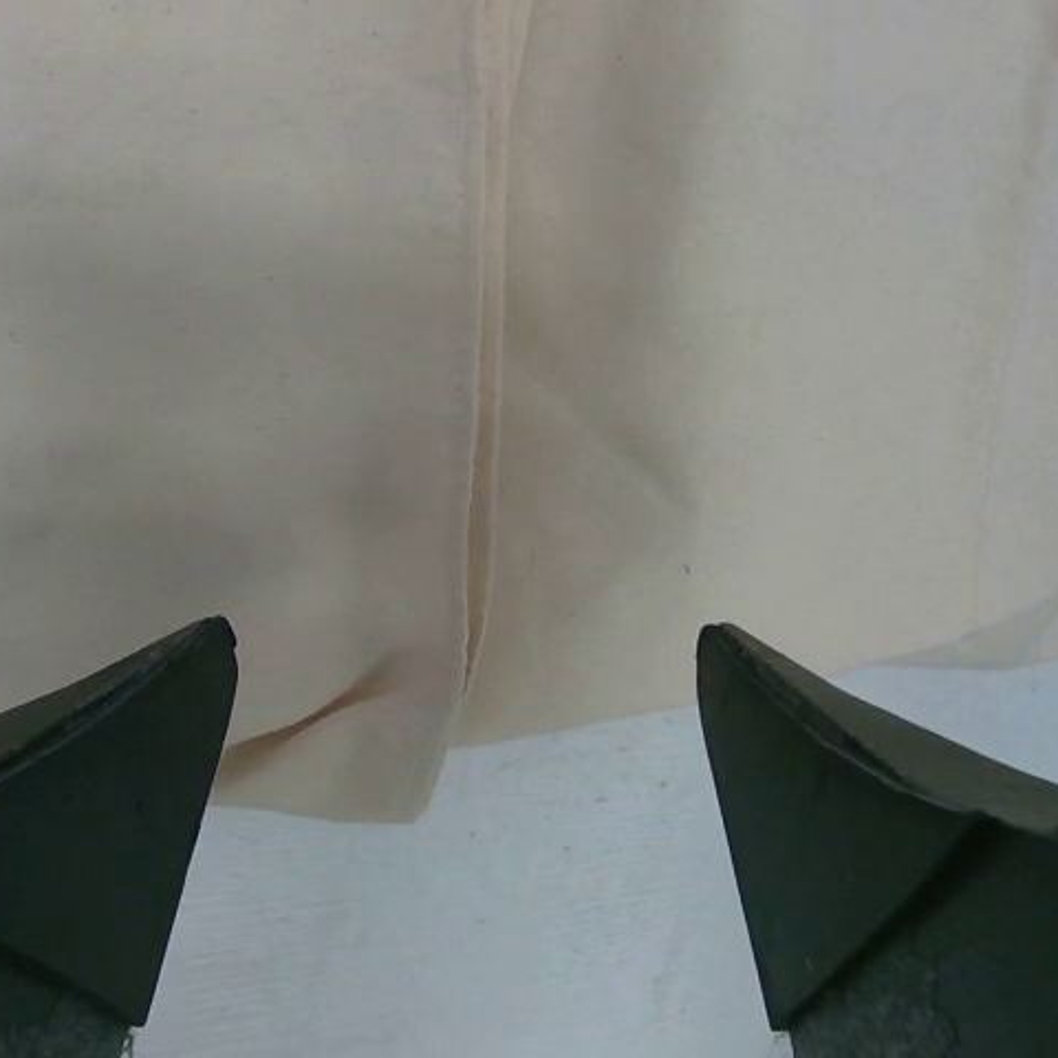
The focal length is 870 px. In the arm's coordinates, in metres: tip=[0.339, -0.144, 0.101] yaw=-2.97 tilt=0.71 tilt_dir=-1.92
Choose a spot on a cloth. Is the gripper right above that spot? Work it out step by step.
Cloth: at (474, 347)
Spot straight below the gripper: (356, 520)
Gap right in the picture ≈ 0.033 m
Gap up in the picture ≈ 0.043 m
Picture right, in the arm's axes = (cos(yaw), sin(yaw)) = (cos(-2.97), sin(-2.97)) = (-0.985, -0.171)
Picture up, in the arm's axes = (-sin(yaw), cos(yaw)) = (0.171, -0.985)
Move = gap right * picture right + gap up * picture up = 0.033 * (-0.985, -0.171) + 0.043 * (0.171, -0.985) = (-0.025, -0.048) m
New position = tip + move = (0.339, -0.144) + (-0.025, -0.048) = (0.314, -0.192) m
Distance to move = sqrt((-0.025)^2 + (-0.048)^2) = 0.054 m
Lined up (within 0.02 m)? 0.054 >= 0.02, so no
